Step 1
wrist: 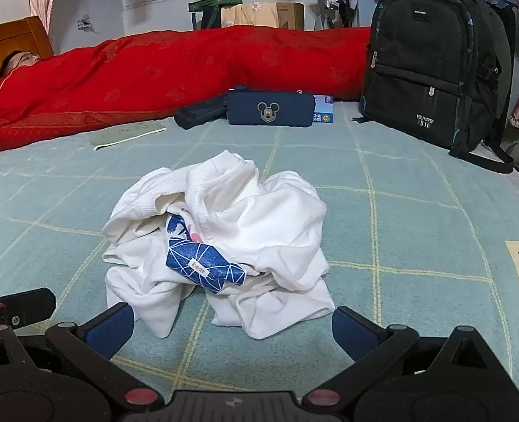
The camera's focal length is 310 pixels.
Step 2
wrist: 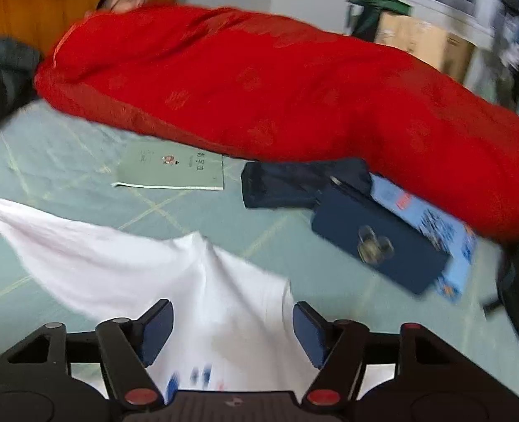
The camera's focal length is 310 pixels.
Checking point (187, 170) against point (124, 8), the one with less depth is point (187, 170).
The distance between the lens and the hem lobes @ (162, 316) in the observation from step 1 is 239 millimetres.
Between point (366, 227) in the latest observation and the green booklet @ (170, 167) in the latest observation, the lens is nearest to point (366, 227) in the latest observation.
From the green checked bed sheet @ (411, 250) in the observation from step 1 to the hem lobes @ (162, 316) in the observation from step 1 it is 276 millimetres.
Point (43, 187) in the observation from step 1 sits 482 millimetres from the camera.
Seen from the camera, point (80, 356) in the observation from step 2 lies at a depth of 78 millimetres.
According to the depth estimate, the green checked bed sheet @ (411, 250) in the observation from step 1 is 327 millimetres from the camera.
